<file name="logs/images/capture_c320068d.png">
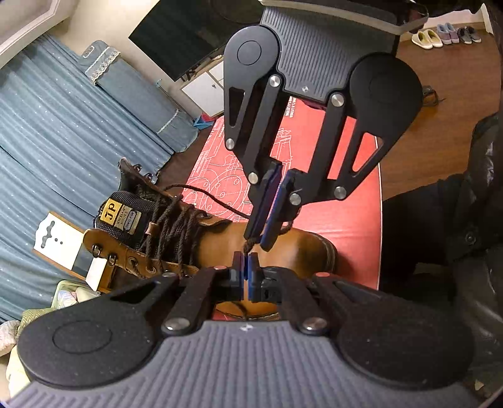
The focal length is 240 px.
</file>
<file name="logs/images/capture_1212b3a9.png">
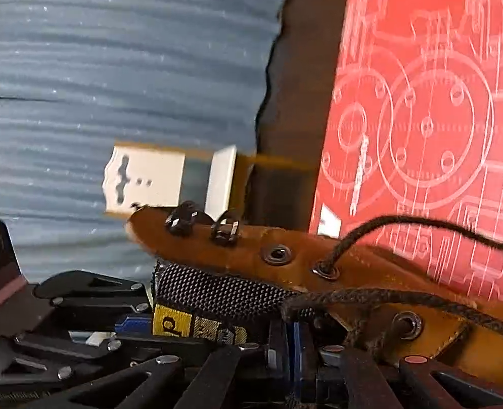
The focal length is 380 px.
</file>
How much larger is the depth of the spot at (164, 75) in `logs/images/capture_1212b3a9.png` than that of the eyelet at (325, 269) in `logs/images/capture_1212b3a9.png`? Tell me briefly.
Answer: 212.6 centimeters behind.
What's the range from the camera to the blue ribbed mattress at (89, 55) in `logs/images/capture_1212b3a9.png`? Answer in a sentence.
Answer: The blue ribbed mattress at (89, 55) in `logs/images/capture_1212b3a9.png` sits about 208.9 centimeters away.
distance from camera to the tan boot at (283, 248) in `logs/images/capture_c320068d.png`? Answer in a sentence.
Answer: The tan boot at (283, 248) in `logs/images/capture_c320068d.png` sits about 20.3 centimeters away.
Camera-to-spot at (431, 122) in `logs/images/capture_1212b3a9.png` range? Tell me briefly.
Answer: Roughly 24.1 centimeters from the viewpoint.
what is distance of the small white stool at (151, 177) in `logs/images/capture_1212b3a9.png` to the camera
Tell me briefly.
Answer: About 189.5 centimeters from the camera.
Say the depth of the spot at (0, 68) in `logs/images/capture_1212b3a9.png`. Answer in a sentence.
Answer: That's 189.2 centimeters.
